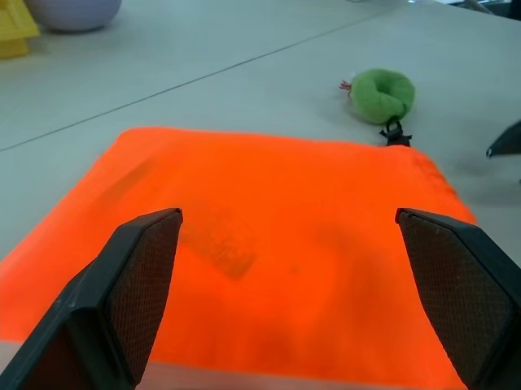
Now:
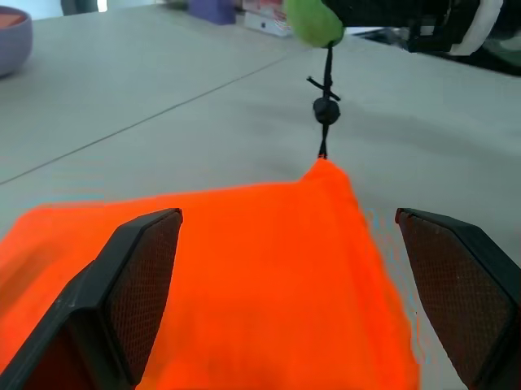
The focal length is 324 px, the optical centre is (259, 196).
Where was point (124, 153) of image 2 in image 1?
[206, 96]
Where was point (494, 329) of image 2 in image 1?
on the gripper
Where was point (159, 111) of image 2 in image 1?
[238, 63]
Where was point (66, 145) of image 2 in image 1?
[153, 86]
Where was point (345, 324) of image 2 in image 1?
hidden
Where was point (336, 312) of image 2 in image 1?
hidden
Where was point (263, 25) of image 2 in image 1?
out of view
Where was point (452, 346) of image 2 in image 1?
on the gripper
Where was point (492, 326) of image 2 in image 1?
on the gripper
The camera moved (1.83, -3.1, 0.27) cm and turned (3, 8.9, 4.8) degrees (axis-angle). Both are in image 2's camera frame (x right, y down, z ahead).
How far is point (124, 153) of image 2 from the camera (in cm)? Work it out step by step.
In image 1: (206, 96)
Lens distortion: small
With the camera's turn undone = (206, 96) rotated by (-3, -8.9, -4.8) degrees = (146, 118)
Shift in y = 118 - 153 = -35 px
Pixels from centre = 118 - 196 = -78 px
Depth = (focal length × move down - pixels from centre × move ahead) / shift = (324 × (-3.1) - (-78) × 0.27) / (-35) = (-1004.4 - (-21.06)) / (-35) = -983.34 / (-35) = 28.1 cm
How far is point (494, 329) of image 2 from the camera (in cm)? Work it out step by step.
In image 1: it moves with the camera, so can't triangulate
Depth ≈ 6.1 cm
